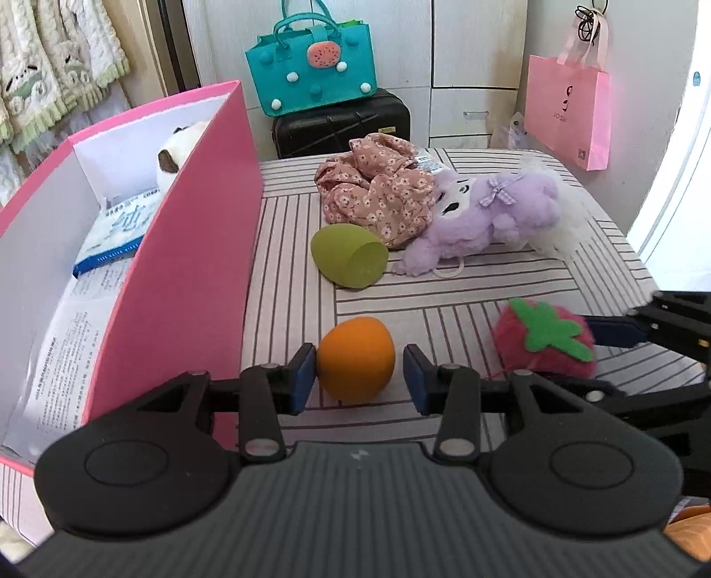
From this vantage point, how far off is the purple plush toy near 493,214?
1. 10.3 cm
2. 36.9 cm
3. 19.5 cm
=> 3.
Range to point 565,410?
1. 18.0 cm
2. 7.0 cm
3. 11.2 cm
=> 2.
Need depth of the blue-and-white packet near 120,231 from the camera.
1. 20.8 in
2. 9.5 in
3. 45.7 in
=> 2.
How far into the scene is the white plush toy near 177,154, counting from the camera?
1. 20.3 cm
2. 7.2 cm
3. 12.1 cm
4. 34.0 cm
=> 1.
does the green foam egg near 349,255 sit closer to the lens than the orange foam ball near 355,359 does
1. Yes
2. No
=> 2.
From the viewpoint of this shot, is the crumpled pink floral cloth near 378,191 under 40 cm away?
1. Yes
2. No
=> 1.
